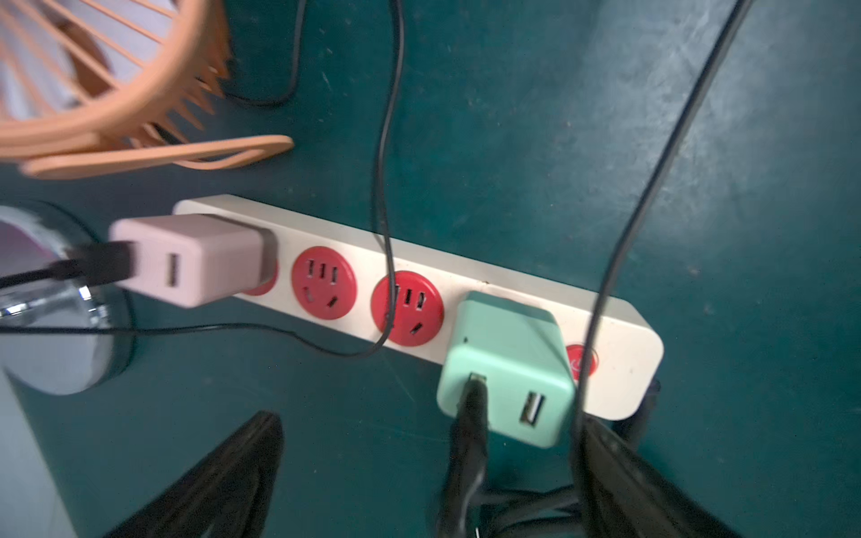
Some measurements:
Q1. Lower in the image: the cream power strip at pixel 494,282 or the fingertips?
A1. In the image, the fingertips appear lower than the cream power strip at pixel 494,282.

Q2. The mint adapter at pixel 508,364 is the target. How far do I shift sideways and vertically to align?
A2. About 26 millimeters to the right and 17 millimeters up.

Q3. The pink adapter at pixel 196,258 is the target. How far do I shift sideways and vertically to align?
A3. About 84 millimeters to the left and 39 millimeters up.

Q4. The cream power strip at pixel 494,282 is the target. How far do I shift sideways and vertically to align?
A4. About 30 millimeters to the right and 19 millimeters up.

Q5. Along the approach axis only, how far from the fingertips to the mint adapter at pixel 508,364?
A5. About 10 millimeters along the axis.

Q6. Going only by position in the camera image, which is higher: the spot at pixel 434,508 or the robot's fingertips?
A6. The robot's fingertips are higher in the camera image.

